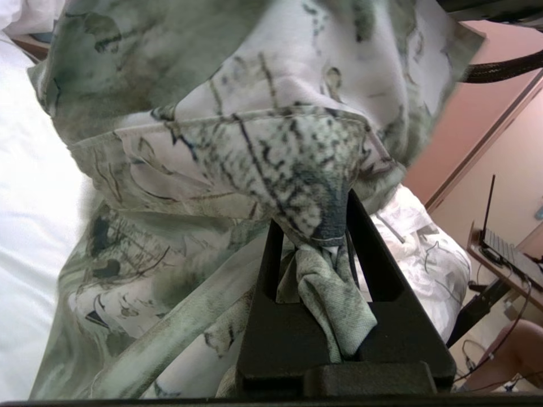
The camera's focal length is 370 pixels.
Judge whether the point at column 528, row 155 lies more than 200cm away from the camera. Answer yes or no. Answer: yes
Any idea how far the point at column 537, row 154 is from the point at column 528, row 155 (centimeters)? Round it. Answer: 7cm
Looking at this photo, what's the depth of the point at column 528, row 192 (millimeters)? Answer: 3435mm
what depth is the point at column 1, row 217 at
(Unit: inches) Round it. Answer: 20in
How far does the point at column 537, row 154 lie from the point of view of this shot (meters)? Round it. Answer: 3.33m
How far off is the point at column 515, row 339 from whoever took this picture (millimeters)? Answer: 1331mm
